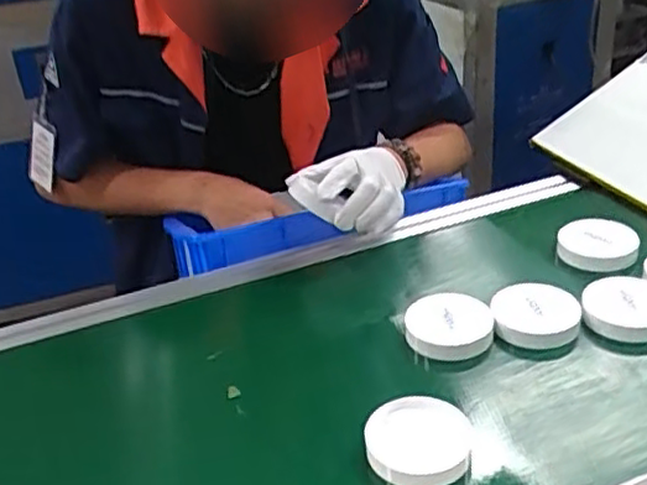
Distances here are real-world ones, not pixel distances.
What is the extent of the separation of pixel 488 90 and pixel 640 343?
0.81 m

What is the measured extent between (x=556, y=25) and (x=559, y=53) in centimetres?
5.3

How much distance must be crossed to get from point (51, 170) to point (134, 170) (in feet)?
0.37

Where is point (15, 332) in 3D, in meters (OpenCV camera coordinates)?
(-0.310, 0.090, 0.746)

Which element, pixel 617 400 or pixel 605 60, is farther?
pixel 605 60

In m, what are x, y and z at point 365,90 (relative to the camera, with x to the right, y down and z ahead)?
(0.056, -0.201, 0.989)

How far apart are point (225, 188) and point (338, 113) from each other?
0.618ft

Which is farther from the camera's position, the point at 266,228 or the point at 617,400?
the point at 266,228

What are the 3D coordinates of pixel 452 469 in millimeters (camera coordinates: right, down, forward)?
(91, 161, 532)

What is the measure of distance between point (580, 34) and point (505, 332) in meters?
0.85

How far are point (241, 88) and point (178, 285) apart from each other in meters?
0.30

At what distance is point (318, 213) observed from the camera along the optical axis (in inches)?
30.84

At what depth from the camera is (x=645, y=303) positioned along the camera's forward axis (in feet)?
2.23

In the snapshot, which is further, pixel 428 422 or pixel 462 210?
pixel 462 210

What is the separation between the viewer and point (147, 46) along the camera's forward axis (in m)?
0.91

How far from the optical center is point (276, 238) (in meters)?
0.83

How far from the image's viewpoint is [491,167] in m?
1.44

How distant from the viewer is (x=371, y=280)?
0.84 metres

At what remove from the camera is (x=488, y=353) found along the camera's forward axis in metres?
0.66

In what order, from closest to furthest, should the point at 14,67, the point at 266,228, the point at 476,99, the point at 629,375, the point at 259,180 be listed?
the point at 629,375 < the point at 266,228 < the point at 259,180 < the point at 476,99 < the point at 14,67

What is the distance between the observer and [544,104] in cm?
140.9

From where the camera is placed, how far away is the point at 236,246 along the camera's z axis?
82.9 centimetres

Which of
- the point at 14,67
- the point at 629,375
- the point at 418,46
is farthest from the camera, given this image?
the point at 14,67
